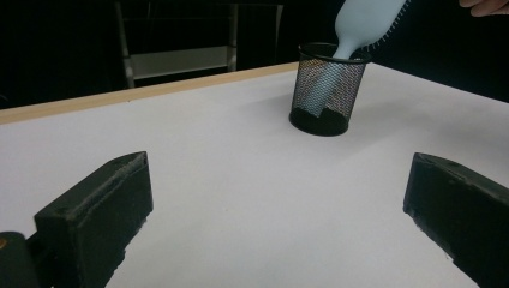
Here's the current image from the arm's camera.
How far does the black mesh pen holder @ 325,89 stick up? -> 10.0 centimetres
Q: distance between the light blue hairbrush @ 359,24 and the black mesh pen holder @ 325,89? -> 8.7 centimetres
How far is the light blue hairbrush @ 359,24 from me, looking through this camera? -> 30.7 centimetres
